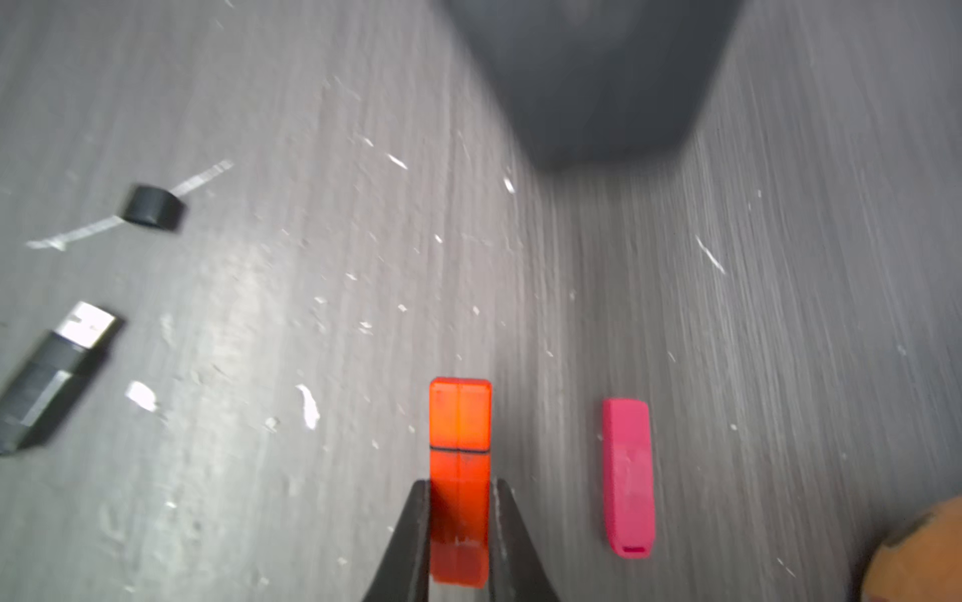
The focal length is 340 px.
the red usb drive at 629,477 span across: 2.0 centimeters.
